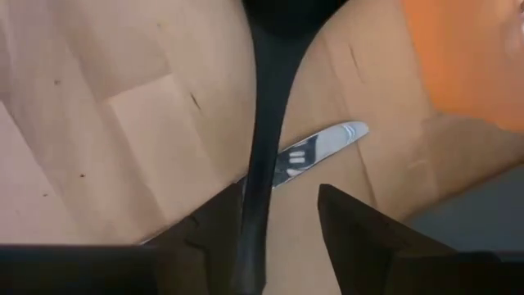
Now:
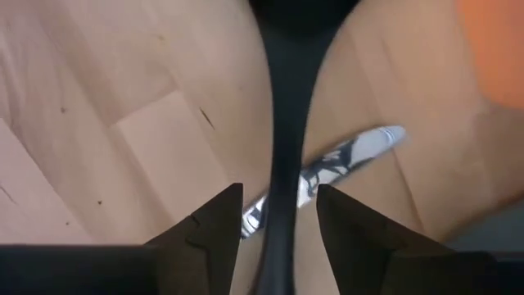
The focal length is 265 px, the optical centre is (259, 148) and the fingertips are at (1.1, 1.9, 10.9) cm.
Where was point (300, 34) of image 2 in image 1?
[284, 36]
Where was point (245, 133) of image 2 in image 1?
[228, 120]
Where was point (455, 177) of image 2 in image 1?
[407, 172]
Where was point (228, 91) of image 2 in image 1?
[217, 80]
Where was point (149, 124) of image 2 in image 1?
[140, 104]
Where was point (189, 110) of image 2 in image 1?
[180, 94]
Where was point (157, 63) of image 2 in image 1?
[154, 47]
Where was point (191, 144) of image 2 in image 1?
[178, 126]
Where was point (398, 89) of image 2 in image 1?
[362, 91]
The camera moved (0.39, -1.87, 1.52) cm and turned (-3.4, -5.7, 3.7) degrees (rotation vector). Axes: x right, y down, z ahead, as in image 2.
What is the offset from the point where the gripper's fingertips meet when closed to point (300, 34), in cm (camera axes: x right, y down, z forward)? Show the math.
In image 1: (284, 36)
Lens distortion: small
Without the rotation = (284, 36) rotated by (3.4, 5.7, -3.7) degrees = (304, 13)
Parallax in y = 13 - 34 = -21 px
Pixels from centre = 13 - 148 = -135 px
Depth = (focal length * move down - pixels from centre * move ahead) / parallax = (265 * (-1.87) - (-135) * 1.52) / (-21) = (-495.55 - (-205.2)) / (-21) = -290.35 / (-21) = 13.8 cm
Right of the camera = (x - centre x) * depth / focal length = (300 - 259) * 13.8 / 265 = 2.1 cm
Down from the camera = (y - centre y) * depth / focal length = (34 - 148) * 13.8 / 265 = -5.9 cm
From the fingertips = (right, down, depth) - fingertips = (2.1, -5.9, 13.8) - (1.1, 1.9, 10.9) = (1.0, -7.8, 2.9) cm
If I closed now, would that point be between the fingertips? no
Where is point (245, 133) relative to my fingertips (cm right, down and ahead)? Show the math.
In image 1: (228, 120)
Lens distortion: small
Without the rotation = (228, 120) rotated by (3.4, 5.7, -3.7) degrees = (252, 105)
Parallax in y = 105 - 133 = -28 px
Pixels from centre = 105 - 148 = -43 px
Depth = (focal length * move down - pixels from centre * move ahead) / parallax = (265 * (-1.87) - (-43) * 1.52) / (-28) = (-495.55 - (-65.36)) / (-28) = -430.19 / (-28) = 15.4 cm
Right of the camera = (x - centre x) * depth / focal length = (245 - 259) * 15.4 / 265 = -0.8 cm
Down from the camera = (y - centre y) * depth / focal length = (133 - 148) * 15.4 / 265 = -0.9 cm
From the fingertips = (right, down, depth) - fingertips = (-0.8, -0.9, 15.4) - (1.1, 1.9, 10.9) = (-1.9, -2.8, 4.5) cm
If I closed now, would that point be between the fingertips? no
